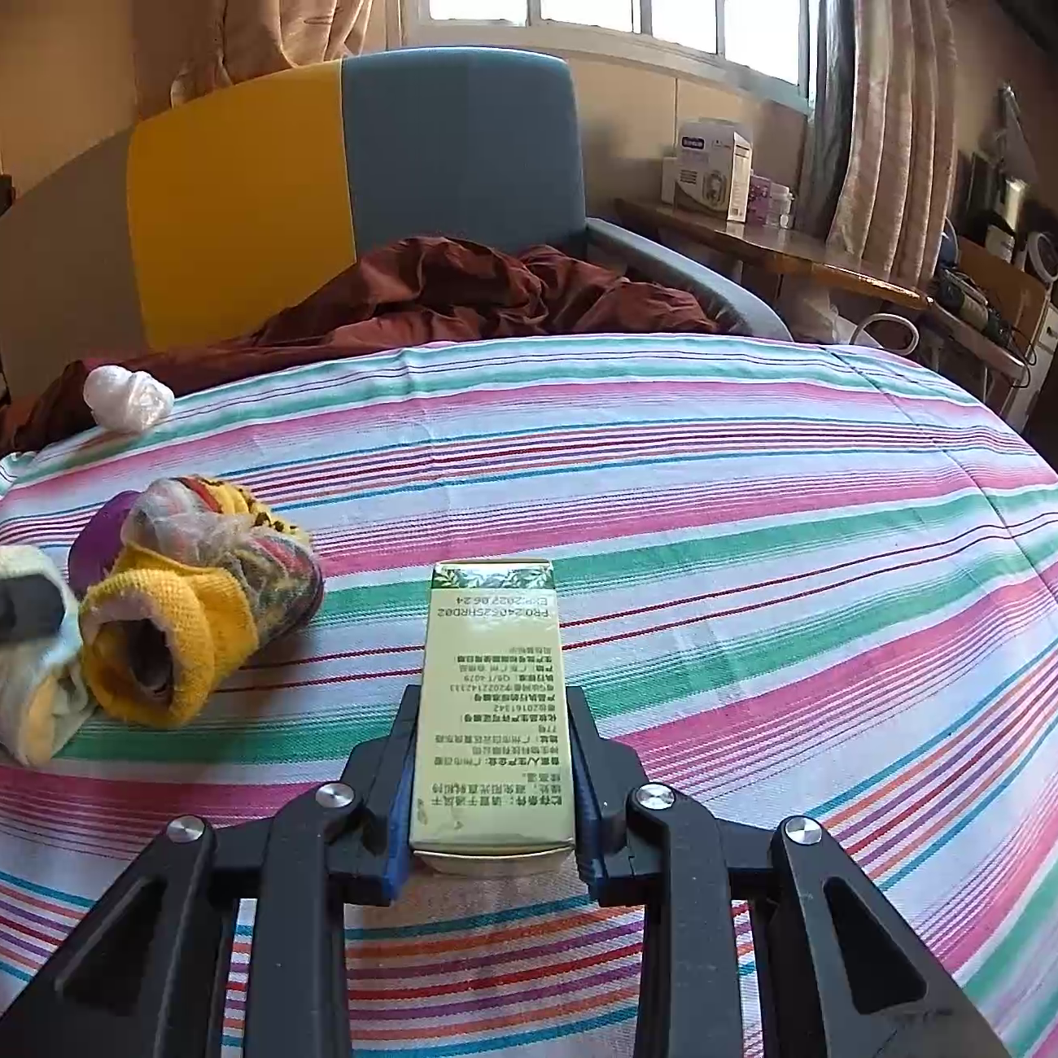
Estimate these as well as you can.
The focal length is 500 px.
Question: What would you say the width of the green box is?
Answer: 3.0 cm

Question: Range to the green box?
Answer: 9.7 cm

